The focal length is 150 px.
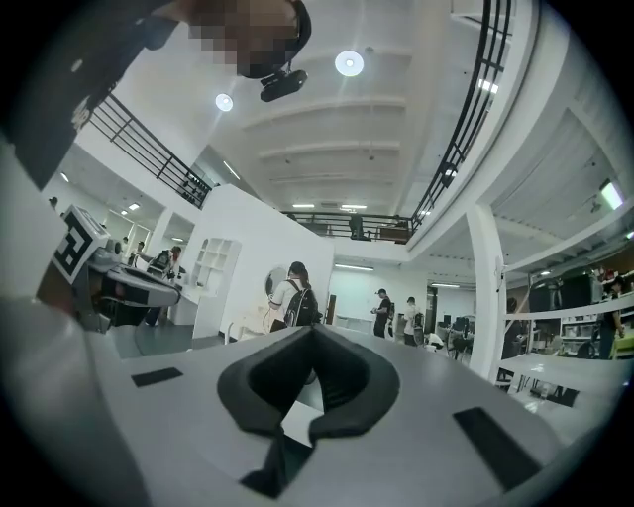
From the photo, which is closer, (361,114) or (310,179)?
(361,114)

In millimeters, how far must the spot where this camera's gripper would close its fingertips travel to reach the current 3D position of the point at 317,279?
2276

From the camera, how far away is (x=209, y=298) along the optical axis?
2221mm

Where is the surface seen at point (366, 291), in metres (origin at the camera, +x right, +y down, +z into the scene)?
(1.632, 1.335, 4.538)

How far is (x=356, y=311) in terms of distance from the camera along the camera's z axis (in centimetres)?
438.6

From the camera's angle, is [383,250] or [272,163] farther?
[272,163]

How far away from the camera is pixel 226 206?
11.242ft

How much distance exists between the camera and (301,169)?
19.578ft

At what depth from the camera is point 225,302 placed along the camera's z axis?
2.555m

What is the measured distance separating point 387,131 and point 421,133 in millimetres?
1687

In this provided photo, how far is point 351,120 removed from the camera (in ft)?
12.327

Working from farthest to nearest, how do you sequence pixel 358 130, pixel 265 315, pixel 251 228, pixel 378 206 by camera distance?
1. pixel 378 206
2. pixel 358 130
3. pixel 251 228
4. pixel 265 315

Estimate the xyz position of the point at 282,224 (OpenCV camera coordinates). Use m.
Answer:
(-0.617, -0.493, 2.819)

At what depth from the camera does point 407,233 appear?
377.9cm

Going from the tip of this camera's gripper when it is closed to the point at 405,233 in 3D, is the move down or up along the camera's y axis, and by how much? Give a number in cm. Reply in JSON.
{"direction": "up", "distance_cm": 52.3}

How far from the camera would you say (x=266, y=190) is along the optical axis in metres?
6.689

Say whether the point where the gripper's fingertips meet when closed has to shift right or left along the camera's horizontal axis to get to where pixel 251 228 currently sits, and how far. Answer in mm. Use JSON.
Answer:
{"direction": "left", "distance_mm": 1326}

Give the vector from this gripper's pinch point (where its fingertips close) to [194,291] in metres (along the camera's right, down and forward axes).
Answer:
(-2.137, 0.694, 2.091)

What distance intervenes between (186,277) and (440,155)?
8.302 m

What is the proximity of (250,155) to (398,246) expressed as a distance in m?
6.427

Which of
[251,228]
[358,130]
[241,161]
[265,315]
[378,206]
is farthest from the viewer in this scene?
[378,206]

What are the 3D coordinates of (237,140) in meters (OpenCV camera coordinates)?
(-2.959, -4.194, 4.573)

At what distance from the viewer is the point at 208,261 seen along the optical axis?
9.137ft

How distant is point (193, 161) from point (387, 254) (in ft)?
20.292

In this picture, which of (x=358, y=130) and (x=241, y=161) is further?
(x=241, y=161)

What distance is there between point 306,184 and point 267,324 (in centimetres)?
637.4

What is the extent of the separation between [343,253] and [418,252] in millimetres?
1807
